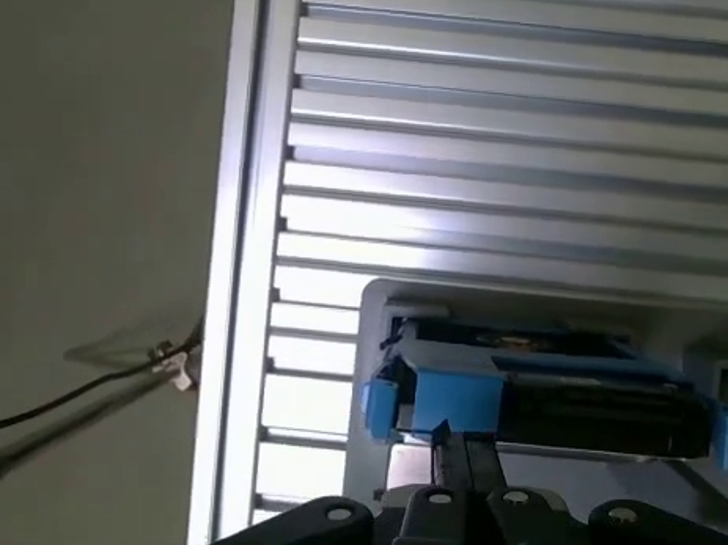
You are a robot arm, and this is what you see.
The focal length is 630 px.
Comparing the point at 519,427 with the point at 84,236, the nearer to the camera is the point at 519,427.
The photo places the point at 392,151 at a depth of 34.6 cm.
The distance between the lens and the point at 225,245 is 35.5 cm.
Of the point at 250,14 and the point at 44,384, the camera is farther from the point at 44,384.
From where the picture was taken, the point at 285,311 is about 35.4 cm away.
